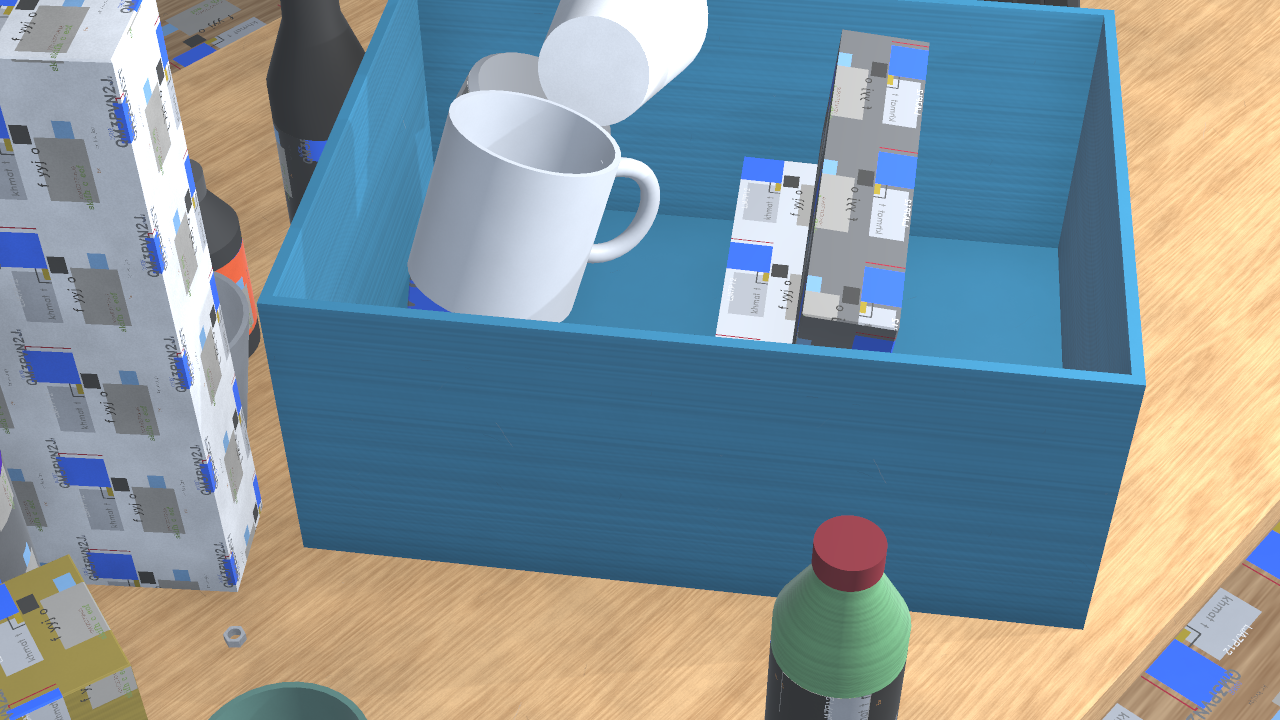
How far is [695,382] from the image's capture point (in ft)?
2.773

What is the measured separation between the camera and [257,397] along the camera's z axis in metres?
1.047

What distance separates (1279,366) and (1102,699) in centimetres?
26.8

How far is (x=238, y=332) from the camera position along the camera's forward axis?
0.963 metres

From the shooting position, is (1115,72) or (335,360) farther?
(1115,72)

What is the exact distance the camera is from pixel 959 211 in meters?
1.127

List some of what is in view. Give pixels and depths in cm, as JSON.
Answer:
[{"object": "box", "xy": [863, 195], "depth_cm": 89.3}, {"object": "cup", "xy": [618, 53], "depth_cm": 94.8}]

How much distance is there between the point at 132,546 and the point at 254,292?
0.760 feet

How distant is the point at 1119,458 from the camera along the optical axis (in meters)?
0.841

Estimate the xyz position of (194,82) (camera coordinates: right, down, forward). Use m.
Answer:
(-0.305, -0.190, 1.271)

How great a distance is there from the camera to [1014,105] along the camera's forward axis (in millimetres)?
1069

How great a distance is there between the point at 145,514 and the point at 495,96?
10.57 inches

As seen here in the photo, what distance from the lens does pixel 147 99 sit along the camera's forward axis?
76.7cm

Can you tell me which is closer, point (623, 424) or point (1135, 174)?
point (623, 424)

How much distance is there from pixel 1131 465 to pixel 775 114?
0.290 m

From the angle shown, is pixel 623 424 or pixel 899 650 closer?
pixel 899 650

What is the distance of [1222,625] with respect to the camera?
1812mm

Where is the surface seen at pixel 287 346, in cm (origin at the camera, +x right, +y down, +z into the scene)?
(-16.4, -0.6, 86.6)
